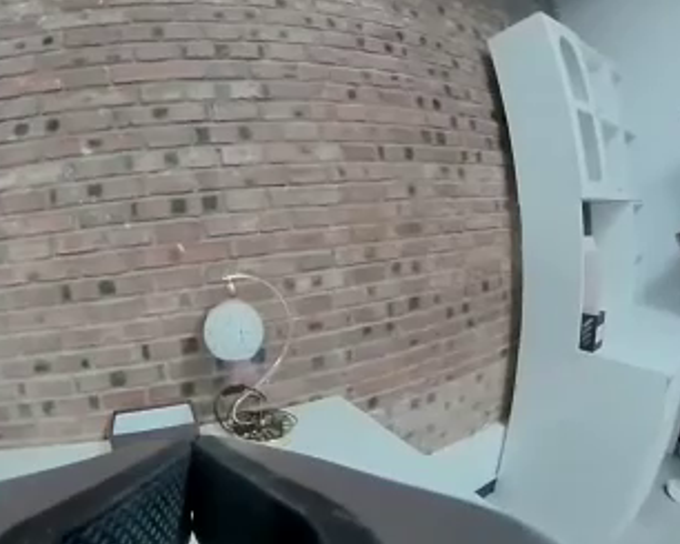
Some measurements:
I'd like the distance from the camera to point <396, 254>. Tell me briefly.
Looks like 1099 mm.
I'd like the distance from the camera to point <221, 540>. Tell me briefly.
Looks like 76 mm.
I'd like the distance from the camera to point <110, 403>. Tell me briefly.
Looks like 663 mm.
